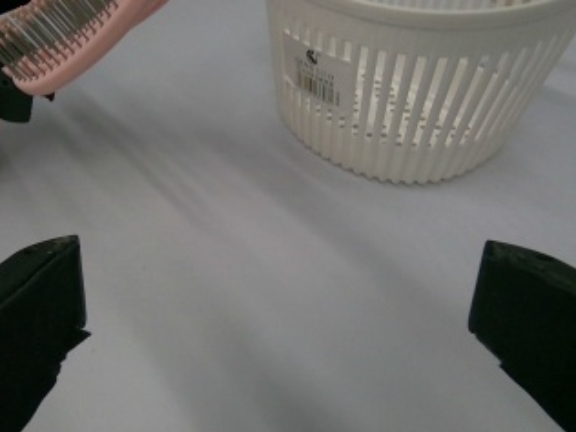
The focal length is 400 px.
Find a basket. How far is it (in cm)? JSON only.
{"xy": [420, 93], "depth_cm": 17.4}
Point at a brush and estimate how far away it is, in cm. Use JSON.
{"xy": [57, 37], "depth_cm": 16.2}
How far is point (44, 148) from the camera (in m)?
0.291
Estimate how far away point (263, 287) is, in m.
0.199
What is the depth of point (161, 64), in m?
0.344
